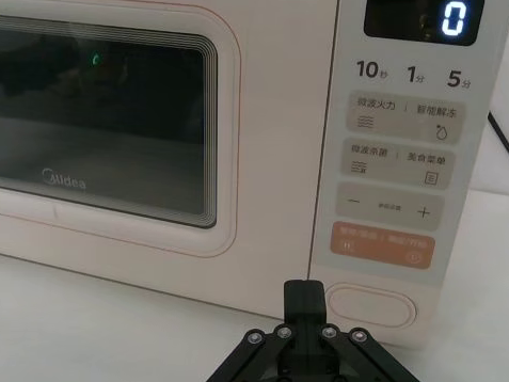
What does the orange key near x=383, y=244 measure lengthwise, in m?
0.060
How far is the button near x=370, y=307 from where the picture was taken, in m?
0.266
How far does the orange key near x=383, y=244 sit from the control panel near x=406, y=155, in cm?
5.8
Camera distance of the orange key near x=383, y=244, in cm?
24.8
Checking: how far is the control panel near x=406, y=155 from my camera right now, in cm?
22.5
